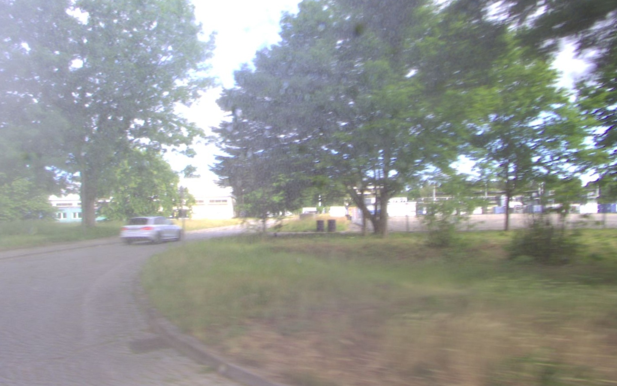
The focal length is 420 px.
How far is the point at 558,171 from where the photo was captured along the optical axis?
22.3 metres

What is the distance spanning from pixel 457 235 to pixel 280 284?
8068 millimetres

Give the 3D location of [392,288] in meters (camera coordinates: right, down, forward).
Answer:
(1.32, 1.46, 6.67)

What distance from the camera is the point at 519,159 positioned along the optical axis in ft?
68.0

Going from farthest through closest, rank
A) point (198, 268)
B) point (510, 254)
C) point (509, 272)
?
1. point (510, 254)
2. point (198, 268)
3. point (509, 272)

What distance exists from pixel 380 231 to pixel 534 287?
47.5ft

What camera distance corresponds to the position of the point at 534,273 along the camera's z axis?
7781mm

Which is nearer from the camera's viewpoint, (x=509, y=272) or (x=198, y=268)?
(x=509, y=272)

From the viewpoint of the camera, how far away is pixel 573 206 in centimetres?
937

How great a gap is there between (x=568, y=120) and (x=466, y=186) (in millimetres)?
4774

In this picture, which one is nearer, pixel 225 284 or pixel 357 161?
pixel 225 284

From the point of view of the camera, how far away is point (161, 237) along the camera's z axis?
21566 mm

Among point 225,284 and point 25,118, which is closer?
point 225,284

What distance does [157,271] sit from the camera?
931 centimetres

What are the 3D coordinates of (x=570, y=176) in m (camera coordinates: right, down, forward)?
(13.38, -0.78, 22.54)

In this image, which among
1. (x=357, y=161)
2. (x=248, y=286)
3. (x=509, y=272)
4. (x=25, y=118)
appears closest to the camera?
(x=248, y=286)

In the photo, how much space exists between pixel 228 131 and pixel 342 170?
5.98m

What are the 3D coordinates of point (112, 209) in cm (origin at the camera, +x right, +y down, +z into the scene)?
(-2513, 208, 5256)

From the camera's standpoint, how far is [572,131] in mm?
18985

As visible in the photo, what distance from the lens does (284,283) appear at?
6.96 metres

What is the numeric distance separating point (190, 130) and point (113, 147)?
4989mm

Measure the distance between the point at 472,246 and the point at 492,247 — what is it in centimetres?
52

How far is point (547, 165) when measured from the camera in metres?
21.2
